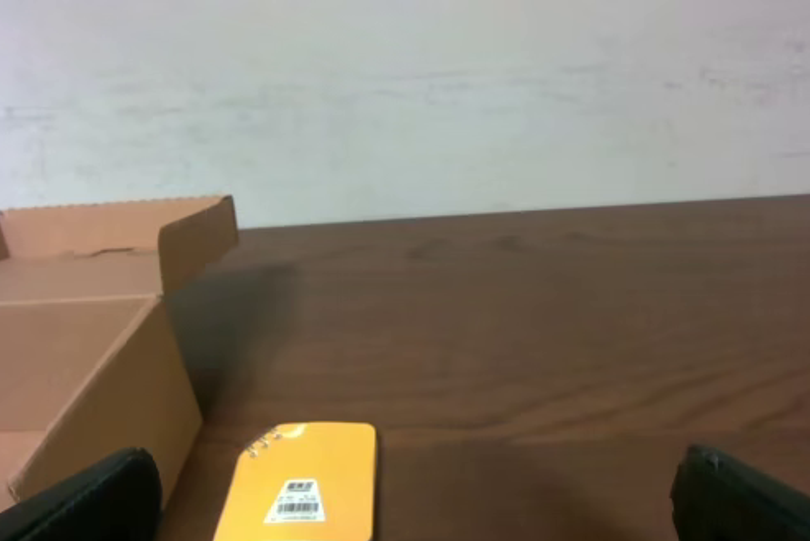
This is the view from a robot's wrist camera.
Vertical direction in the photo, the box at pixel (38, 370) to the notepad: down.
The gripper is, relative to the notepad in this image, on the right.
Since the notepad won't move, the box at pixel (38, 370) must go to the right in the image to meet it.
